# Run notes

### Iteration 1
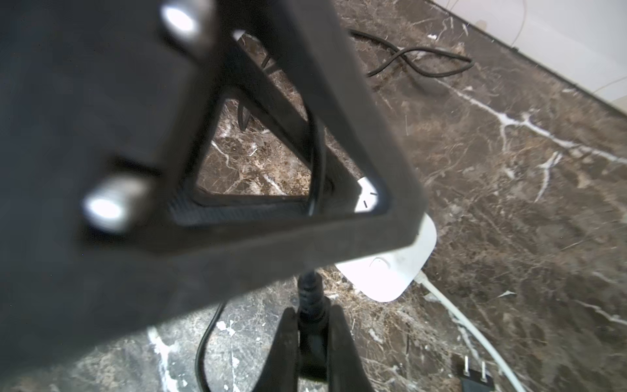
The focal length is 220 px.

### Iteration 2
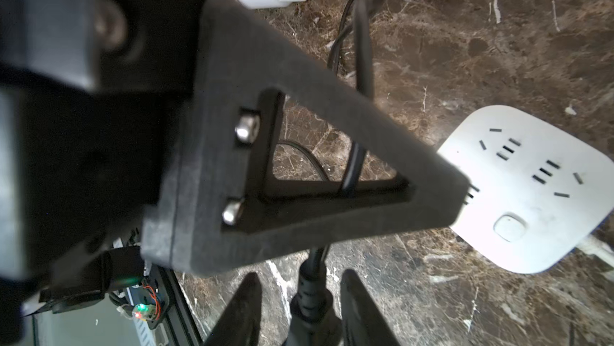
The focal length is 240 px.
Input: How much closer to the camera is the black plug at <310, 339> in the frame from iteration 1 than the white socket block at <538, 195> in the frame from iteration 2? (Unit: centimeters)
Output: 8.9 cm
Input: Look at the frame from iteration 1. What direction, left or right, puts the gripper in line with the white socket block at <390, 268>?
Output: right
